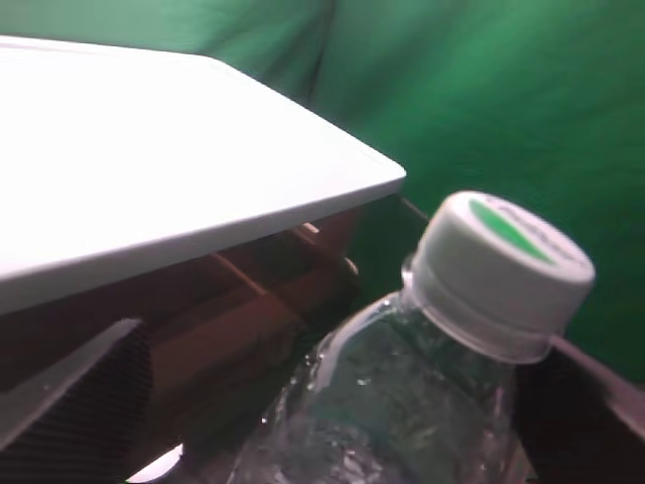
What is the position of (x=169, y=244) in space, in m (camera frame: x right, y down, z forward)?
(-0.064, 0.008, 0.207)

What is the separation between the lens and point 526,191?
546 mm

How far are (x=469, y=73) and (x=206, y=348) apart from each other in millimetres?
426

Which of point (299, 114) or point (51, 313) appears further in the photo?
point (299, 114)

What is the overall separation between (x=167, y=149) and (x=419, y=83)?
392 mm

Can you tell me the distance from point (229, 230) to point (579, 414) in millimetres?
174

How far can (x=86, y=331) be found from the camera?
0.21 metres

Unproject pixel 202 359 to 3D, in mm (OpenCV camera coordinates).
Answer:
(-69, 77, 286)

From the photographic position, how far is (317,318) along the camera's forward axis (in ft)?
1.29

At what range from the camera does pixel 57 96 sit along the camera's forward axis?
28.6 cm

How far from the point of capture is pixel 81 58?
14.12 inches

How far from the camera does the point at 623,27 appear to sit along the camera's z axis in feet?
1.52

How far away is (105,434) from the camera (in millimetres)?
99

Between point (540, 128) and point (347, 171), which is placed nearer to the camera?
point (347, 171)

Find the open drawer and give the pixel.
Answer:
(263, 304)

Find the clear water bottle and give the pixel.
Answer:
(403, 404)

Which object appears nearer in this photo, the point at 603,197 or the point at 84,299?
the point at 84,299

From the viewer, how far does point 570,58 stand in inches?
19.48

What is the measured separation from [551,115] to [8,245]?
502 millimetres
